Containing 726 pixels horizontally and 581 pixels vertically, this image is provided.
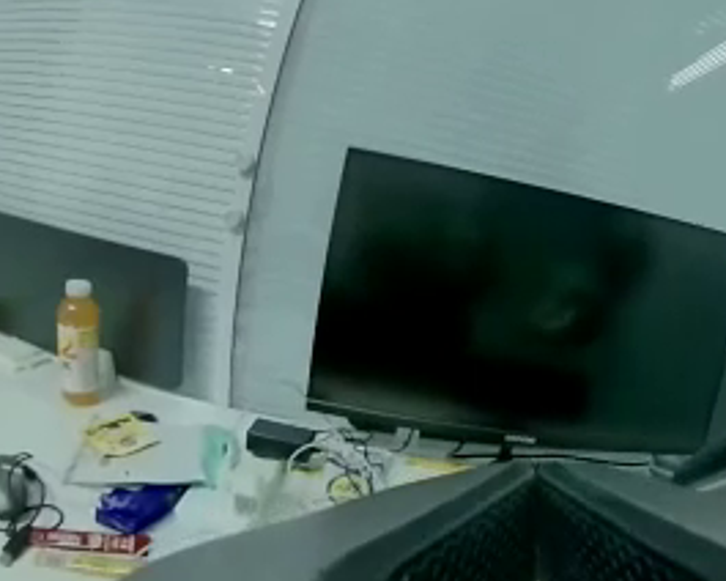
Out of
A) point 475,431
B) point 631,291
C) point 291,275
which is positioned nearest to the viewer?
point 631,291

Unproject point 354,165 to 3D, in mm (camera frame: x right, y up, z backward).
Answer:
(-16, 162, -549)

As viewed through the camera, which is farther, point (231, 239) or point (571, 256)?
point (231, 239)

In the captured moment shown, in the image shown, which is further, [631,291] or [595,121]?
[595,121]

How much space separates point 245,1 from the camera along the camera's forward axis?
685 mm

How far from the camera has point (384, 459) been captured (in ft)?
2.171

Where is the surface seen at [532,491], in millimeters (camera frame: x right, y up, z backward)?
(39, -53, -94)

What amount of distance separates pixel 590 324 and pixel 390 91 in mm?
500

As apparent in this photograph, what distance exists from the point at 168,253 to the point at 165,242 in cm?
2.0

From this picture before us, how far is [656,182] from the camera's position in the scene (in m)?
0.602

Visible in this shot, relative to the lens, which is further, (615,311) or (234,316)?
(234,316)

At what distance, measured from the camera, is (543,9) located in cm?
59.3

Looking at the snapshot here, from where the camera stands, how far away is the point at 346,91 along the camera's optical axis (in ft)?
2.238

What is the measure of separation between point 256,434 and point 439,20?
27.92 inches

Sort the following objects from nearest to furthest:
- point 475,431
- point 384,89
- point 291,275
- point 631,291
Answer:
point 631,291 → point 475,431 → point 384,89 → point 291,275

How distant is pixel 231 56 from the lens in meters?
0.703

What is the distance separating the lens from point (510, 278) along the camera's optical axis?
1.695ft

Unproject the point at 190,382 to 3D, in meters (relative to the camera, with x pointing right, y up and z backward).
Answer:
(-0.324, -0.167, -0.808)

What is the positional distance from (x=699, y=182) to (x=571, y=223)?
15.16 inches

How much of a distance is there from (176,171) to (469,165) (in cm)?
51.4

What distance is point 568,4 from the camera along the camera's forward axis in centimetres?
58.1

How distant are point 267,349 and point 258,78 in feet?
1.522

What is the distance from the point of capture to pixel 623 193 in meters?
0.619
